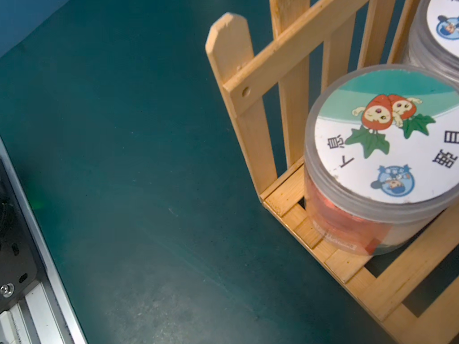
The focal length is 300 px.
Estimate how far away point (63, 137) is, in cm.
37.7
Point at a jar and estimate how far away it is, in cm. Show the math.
Position in the image: (395, 136)
Opposite edges: (329, 86), (436, 215)
Size in the image = sqrt((436 - 329)**2 + (215 - 86)**2) = 168 px
Physical size ~ 8.5 cm
Depth = focal length * physical size / size in the image = 300 * 8.5 / 168 = 15.2 cm
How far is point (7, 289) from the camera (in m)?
0.299
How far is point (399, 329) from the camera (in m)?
0.203
